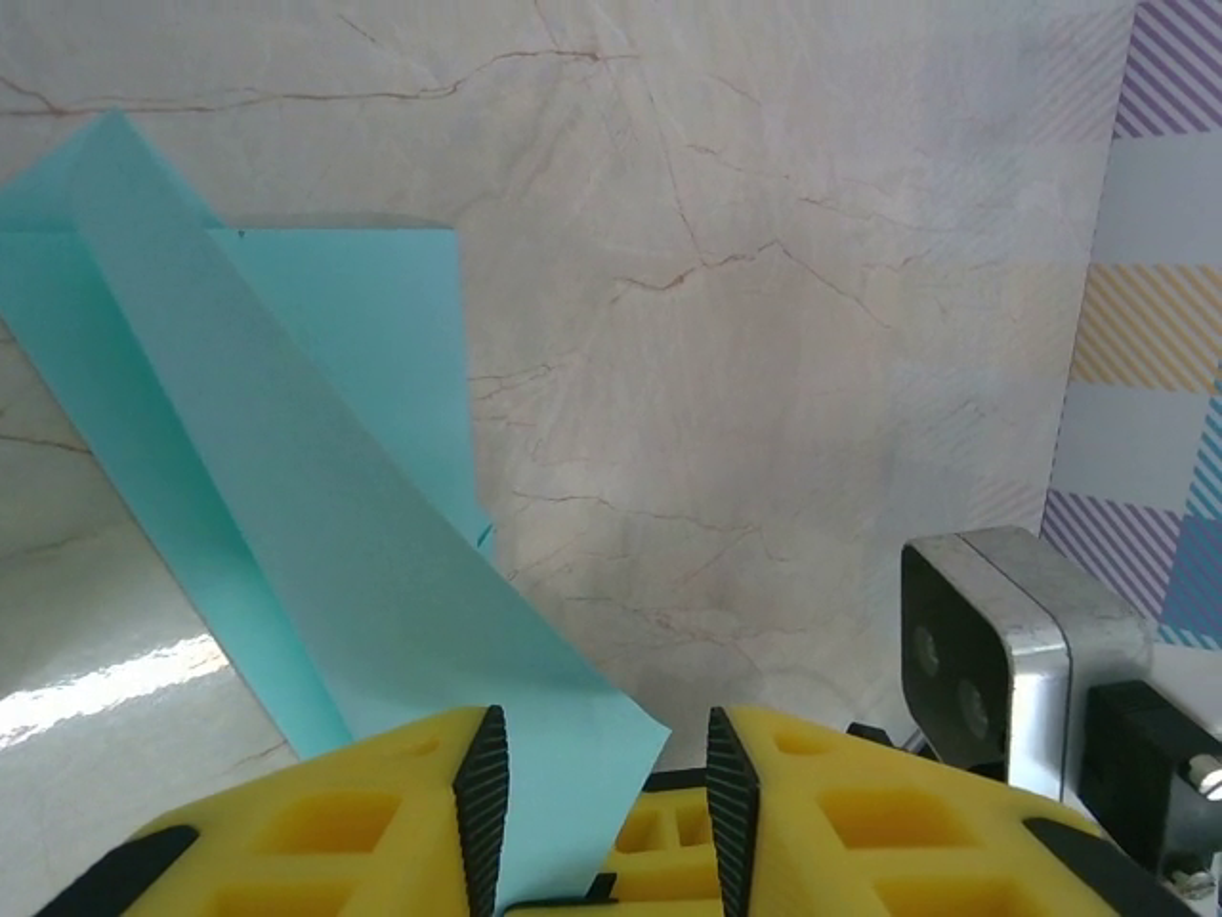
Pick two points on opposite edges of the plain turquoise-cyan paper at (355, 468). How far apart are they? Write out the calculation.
Actual size ≈ 13.8 cm
Endpoints: (121, 117), (608, 846)
Apparent size = √((608 - 121)² + (846 - 117)²) = 877 px
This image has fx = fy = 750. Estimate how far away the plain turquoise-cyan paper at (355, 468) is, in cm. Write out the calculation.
Depth = focal length · actual size / apparent size = 750 · 13.8 / 877 = 11.8 cm
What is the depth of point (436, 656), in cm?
13.5
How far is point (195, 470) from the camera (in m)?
0.109
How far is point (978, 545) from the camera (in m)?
0.142
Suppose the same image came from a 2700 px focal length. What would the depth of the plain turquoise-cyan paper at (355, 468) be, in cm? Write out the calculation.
Depth = focal length · actual size / apparent size = 2700 · 13.8 / 877 = 42.5 cm
